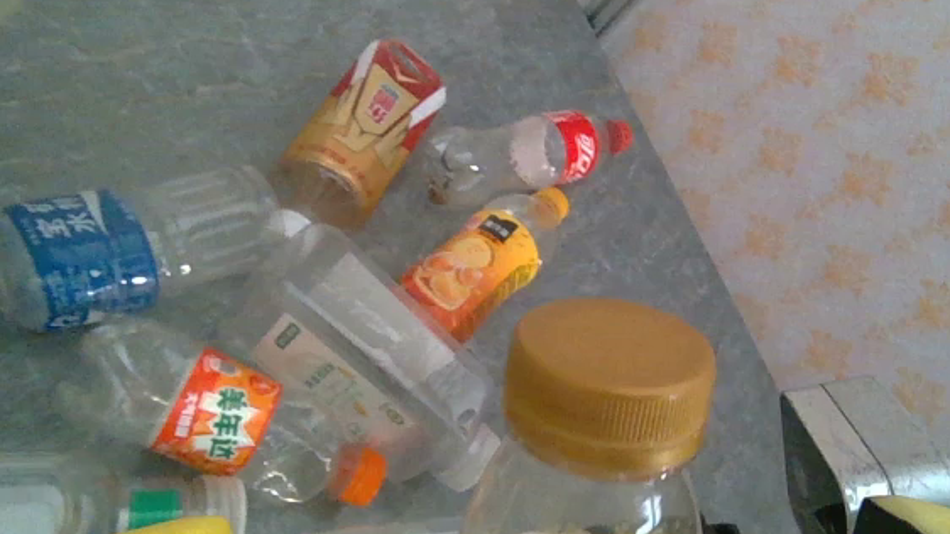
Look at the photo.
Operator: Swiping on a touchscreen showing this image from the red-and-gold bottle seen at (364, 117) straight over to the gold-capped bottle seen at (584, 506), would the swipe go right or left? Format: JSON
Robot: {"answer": "right"}
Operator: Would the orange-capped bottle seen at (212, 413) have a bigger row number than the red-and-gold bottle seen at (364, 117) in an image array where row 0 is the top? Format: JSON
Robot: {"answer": "yes"}
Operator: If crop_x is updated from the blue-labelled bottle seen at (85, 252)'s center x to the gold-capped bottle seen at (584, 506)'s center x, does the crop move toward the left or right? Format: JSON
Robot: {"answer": "right"}
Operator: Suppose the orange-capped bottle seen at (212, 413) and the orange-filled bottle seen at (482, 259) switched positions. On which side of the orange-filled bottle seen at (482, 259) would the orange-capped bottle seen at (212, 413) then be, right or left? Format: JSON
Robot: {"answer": "right"}
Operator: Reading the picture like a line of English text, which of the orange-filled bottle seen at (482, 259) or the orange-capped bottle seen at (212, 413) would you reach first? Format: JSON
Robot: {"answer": "the orange-capped bottle"}
